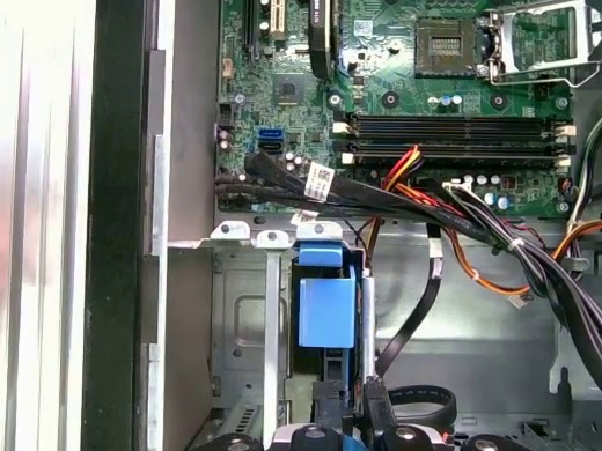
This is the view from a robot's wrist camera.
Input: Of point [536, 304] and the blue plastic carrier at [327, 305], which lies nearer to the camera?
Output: The blue plastic carrier at [327, 305]
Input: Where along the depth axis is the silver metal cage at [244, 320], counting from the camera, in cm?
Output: Approx. 33.0 cm
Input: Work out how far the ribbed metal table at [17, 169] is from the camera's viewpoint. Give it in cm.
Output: Approx. 35.1 cm
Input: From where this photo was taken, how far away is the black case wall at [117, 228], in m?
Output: Approx. 0.164 m
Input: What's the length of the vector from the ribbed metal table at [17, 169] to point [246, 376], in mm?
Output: Approx. 230 mm
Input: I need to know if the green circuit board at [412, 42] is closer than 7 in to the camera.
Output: No
